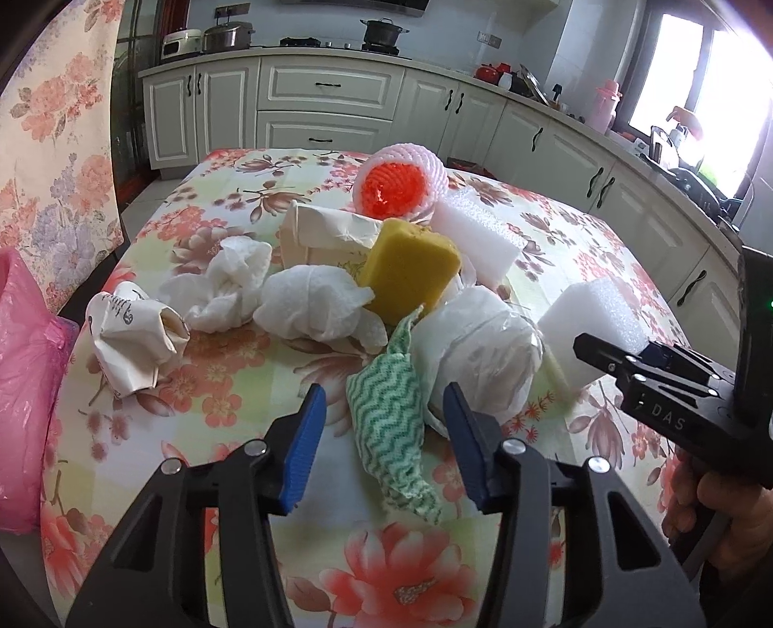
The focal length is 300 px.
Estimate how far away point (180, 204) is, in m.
0.259
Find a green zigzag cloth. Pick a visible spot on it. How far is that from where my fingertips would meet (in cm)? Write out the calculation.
Where the fingertips would meet: at (384, 395), depth ≈ 13.1 cm
Green zigzag cloth: at (385, 395), depth ≈ 13.5 cm
Ahead = object depth - fingertip depth = 13.5 - 13.1 = 0.4 cm
Right of the fingertips ≈ 0.1 cm
Down from the fingertips ≈ 0.1 cm
Total distance = √(ahead² + right² + down²) = √(0.4² + 0.1² + 0.1²) = 0.4 cm
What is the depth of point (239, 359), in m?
0.170
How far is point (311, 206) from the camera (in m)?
0.178
